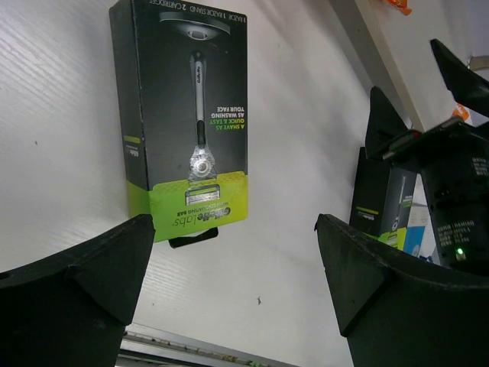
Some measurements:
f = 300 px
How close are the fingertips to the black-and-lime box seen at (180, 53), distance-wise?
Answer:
About 14 centimetres.
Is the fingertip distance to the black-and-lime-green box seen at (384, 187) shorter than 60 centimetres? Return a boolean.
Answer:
true
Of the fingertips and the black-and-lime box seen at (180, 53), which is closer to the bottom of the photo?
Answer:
The fingertips.
